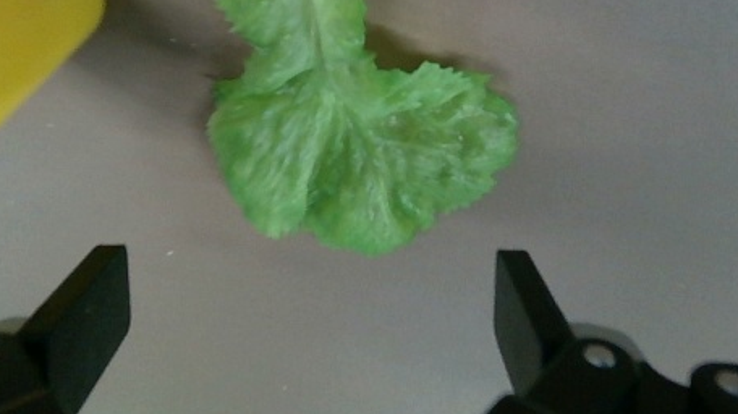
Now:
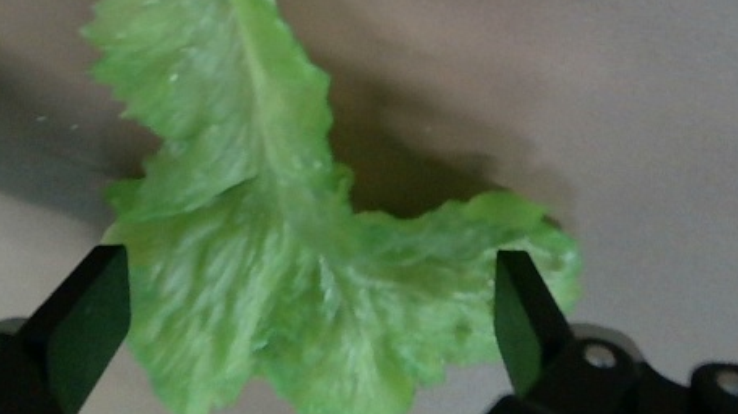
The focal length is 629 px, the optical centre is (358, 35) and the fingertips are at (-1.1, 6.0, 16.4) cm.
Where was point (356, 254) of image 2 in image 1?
[376, 116]
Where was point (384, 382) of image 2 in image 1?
[394, 215]
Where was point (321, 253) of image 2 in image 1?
[351, 122]
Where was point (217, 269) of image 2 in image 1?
[287, 131]
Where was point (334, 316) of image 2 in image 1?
[360, 168]
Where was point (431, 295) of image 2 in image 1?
[424, 146]
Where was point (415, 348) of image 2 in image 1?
[412, 197]
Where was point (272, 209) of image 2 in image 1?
[321, 92]
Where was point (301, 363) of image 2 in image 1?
[339, 205]
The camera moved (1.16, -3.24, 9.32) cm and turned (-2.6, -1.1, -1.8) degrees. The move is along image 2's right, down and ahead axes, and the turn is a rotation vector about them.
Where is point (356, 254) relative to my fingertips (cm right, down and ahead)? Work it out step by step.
Same point in image 1: (376, 116)
Lens distortion: small
With the camera's turn undone = (376, 116) rotated by (2.6, 1.1, 1.8) degrees = (386, 88)
Disparity in y = 88 − 254 = -166 px
Pixels from centre = 88 − 35 = 53 px
Depth = (focal length × move down − pixels from centre × move ahead) / disparity = (629 × (-3.24) − 53 × 9.32) / (-166) = (-2037.96 − 493.96) / (-166) = -2531.92 / (-166) = 15.3 cm
Right of the camera = (x − centre x) × depth / focal length = (356 − 358) × 15.3 / 629 = 0.0 cm
Down from the camera = (y − centre y) × depth / focal length = (254 − 35) × 15.3 / 629 = 5.3 cm
Offset = (right, down, depth) − fingertips = (0.0, 5.3, 15.3) − (-1.1, 6.0, 16.4) = (1.1, -0.7, -1.1) cm
Between the fingers? yes
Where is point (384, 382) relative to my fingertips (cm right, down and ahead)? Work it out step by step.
Same point in image 1: (394, 215)
Lens distortion: small
With the camera's turn undone = (394, 215) rotated by (2.6, 1.1, 1.8) degrees = (400, 186)
Disparity in y = 186 − 382 = -196 px
Pixels from centre = 186 − 35 = 151 px
Depth = (focal length × move down − pixels from centre × move ahead) / disparity = (629 × (-3.24) − 151 × 9.32) / (-196) = (-2037.96 − 1407.32) / (-196) = -3445.28 / (-196) = 17.6 cm
Right of the camera = (x − centre x) × depth / focal length = (384 − 358) × 17.6 / 629 = 0.7 cm
Down from the camera = (y − centre y) × depth / focal length = (382 − 35) × 17.6 / 629 = 9.7 cm
Offset = (right, down, depth) − fingertips = (0.7, 9.7, 17.6) − (-1.1, 6.0, 16.4) = (1.8, 3.7, 1.2) cm
Between the fingers? no
